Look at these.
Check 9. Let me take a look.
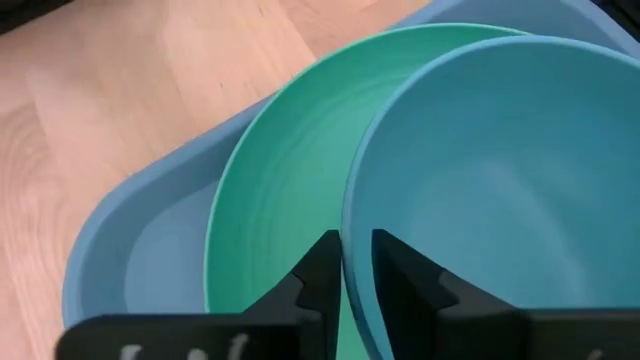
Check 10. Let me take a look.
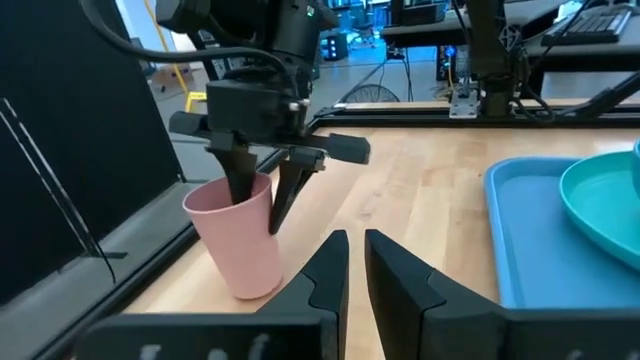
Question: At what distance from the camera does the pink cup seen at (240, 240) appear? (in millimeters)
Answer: 275 mm.

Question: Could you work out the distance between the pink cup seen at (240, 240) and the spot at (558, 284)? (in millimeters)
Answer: 283 mm.

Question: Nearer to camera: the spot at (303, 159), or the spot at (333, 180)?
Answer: The spot at (303, 159).

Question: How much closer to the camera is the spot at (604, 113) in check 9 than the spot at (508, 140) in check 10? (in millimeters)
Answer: 411 mm.

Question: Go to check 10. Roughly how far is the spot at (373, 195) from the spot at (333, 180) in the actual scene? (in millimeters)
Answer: 80 mm.

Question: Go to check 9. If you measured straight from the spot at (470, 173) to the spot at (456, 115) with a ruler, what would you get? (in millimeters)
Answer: 32 mm.

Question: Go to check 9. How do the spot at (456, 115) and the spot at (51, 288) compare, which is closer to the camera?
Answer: The spot at (456, 115).

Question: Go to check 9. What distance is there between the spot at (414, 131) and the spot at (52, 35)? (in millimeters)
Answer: 268 mm.

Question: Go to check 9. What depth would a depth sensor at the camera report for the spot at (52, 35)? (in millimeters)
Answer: 234 mm.

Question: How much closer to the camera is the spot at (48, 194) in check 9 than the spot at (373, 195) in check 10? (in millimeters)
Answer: 250 mm.

